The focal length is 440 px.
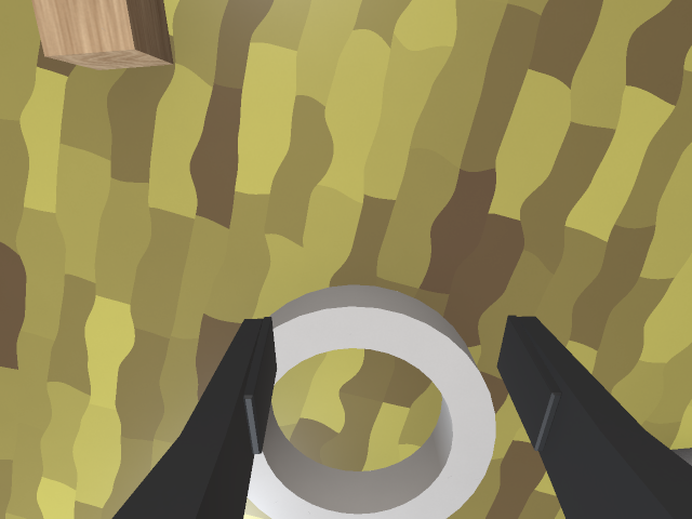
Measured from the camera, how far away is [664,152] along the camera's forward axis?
0.161 m

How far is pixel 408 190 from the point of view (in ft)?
0.552

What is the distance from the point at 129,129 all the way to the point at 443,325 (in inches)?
5.59

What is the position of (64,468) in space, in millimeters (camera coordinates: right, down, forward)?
(-136, 101, 210)

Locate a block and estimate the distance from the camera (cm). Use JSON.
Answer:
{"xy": [104, 32], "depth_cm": 13.1}

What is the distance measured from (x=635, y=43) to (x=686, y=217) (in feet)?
0.223

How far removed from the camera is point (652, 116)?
0.158 metres

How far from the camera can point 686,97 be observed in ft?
0.511

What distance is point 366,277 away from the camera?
17.8cm

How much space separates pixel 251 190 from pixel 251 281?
3.8cm

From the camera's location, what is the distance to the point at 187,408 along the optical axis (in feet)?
0.650

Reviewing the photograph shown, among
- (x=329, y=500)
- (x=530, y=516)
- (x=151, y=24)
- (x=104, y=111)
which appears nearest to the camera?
(x=151, y=24)

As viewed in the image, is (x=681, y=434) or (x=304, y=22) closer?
(x=304, y=22)

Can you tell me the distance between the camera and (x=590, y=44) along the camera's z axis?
0.500 ft

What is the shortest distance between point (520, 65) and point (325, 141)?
0.074m

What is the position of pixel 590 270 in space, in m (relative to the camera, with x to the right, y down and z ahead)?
(0.098, 0.005, 0.174)

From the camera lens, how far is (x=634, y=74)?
0.154m

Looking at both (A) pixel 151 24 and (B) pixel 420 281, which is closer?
(A) pixel 151 24
